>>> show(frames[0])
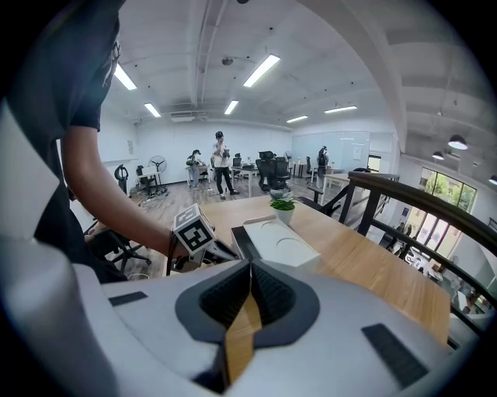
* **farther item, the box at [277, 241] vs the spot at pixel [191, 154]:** spot at pixel [191, 154]
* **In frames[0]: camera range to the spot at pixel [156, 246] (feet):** 0.7
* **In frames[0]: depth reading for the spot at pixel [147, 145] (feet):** 12.4
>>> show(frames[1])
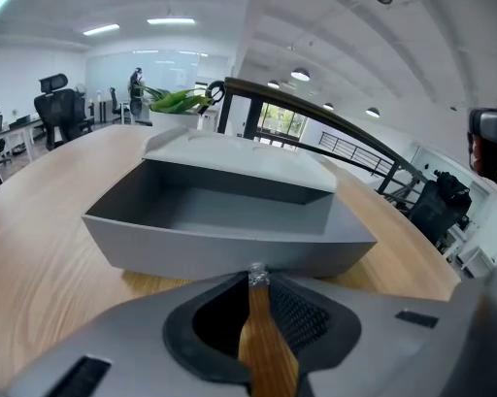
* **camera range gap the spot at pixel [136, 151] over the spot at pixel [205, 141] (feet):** 0.3
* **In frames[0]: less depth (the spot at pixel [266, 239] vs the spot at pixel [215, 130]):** spot at pixel [266, 239]
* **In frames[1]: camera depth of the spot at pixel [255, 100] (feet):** 2.2
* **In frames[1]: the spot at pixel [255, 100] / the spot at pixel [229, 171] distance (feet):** 2.3
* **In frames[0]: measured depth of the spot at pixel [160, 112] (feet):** 10.8
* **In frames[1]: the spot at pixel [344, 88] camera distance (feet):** 14.0
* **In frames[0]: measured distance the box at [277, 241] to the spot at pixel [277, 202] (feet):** 0.6
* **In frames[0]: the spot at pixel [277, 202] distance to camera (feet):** 1.6
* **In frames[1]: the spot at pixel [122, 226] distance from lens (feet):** 0.3
